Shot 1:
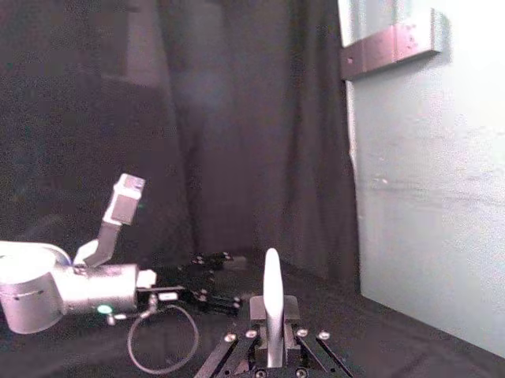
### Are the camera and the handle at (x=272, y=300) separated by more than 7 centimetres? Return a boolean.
true

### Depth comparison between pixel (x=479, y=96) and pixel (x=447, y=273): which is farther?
pixel (x=447, y=273)

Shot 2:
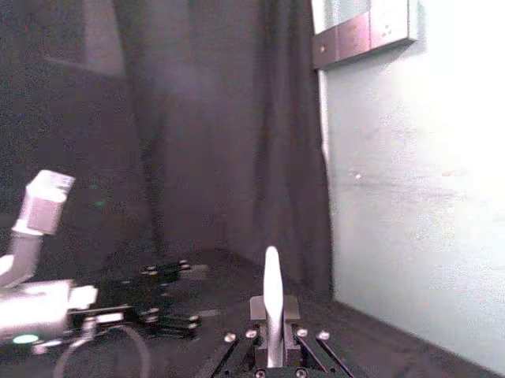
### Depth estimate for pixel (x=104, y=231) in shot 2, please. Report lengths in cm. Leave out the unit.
73.8

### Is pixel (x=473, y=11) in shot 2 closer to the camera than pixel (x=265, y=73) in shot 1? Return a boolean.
true

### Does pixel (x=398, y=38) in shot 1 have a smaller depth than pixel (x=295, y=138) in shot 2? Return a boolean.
true

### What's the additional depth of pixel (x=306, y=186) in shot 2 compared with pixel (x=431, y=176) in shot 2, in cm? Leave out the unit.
20.9

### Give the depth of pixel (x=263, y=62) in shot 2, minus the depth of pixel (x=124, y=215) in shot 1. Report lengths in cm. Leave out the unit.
48.2

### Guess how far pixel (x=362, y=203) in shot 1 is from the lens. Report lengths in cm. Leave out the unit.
91.5

